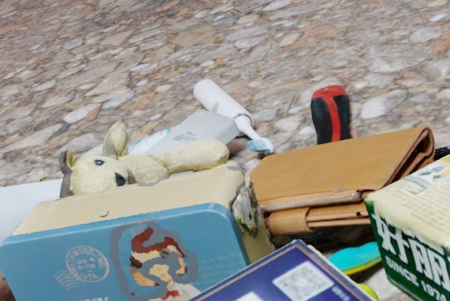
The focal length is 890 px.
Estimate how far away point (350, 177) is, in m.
0.59
